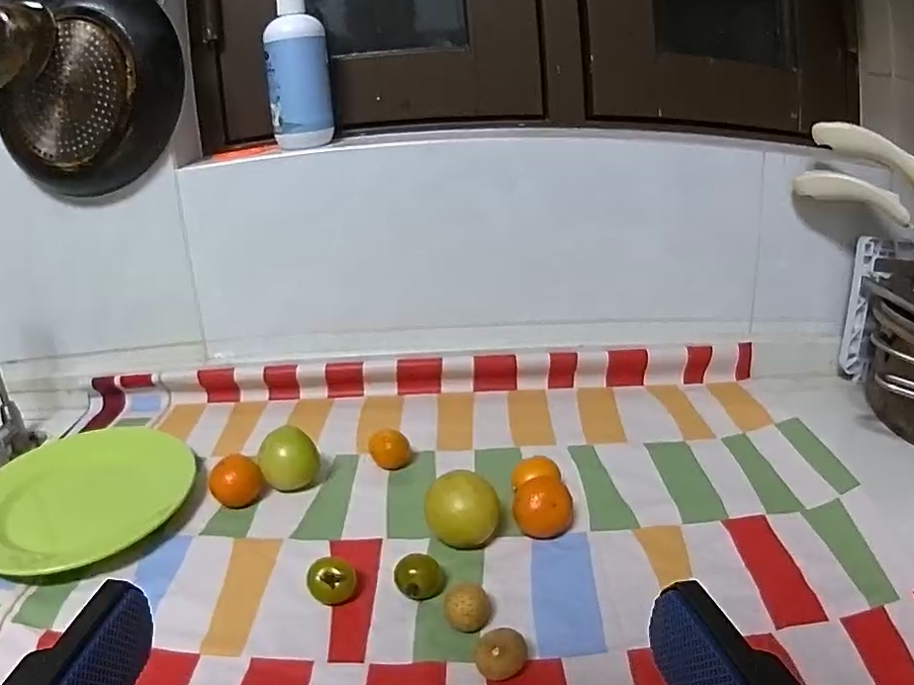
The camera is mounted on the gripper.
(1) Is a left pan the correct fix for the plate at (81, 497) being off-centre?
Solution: Yes.
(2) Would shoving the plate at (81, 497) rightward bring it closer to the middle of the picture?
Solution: Yes.
